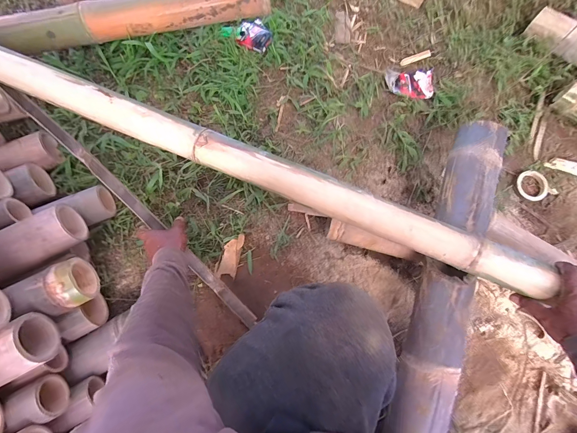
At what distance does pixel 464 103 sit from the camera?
30.46 inches

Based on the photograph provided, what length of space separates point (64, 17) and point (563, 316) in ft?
3.841

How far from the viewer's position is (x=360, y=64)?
799mm

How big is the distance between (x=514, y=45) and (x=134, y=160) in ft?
3.731

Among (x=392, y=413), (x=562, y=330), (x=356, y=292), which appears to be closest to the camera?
(x=356, y=292)

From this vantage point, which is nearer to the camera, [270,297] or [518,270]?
[518,270]

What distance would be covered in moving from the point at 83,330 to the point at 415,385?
63.7cm

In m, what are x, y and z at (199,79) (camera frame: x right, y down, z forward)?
(-0.245, -0.375, 0.766)

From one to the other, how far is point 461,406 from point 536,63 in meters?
0.937

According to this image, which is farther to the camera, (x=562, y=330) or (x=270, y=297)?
(x=270, y=297)

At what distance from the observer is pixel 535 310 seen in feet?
1.569

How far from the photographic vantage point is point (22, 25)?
65.0 cm

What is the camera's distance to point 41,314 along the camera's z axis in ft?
1.495

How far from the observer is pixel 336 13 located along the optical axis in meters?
0.846

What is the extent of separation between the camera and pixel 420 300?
54.4 cm

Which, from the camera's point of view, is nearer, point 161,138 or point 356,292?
point 356,292

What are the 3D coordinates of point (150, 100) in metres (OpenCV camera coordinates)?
(-0.380, -0.319, 0.767)

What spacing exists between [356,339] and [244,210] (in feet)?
1.632

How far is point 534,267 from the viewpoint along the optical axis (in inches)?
18.85

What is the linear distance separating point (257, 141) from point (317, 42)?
1.088ft

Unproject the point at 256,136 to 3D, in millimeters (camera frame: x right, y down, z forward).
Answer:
(-85, -213, 745)

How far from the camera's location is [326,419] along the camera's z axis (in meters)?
0.237

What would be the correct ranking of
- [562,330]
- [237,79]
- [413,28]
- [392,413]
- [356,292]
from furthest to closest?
[413,28]
[237,79]
[392,413]
[562,330]
[356,292]
